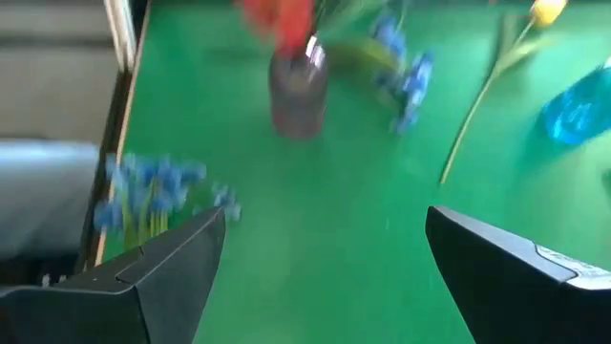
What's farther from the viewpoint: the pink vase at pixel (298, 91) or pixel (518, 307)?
the pink vase at pixel (298, 91)

